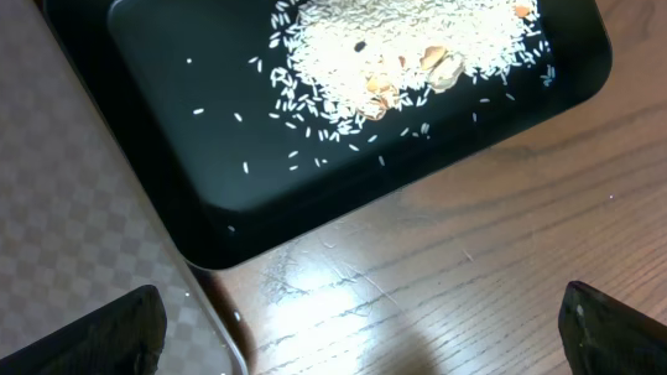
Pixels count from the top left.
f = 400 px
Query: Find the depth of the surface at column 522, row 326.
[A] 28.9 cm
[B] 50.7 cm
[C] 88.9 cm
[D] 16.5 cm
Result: [A]
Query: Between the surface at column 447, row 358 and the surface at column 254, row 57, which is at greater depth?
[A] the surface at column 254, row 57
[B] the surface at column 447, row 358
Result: [B]
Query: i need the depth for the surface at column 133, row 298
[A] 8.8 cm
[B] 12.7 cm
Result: [A]
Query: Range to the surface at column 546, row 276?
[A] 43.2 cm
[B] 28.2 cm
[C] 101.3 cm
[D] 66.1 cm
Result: [B]
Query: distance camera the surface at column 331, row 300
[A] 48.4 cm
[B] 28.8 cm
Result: [B]
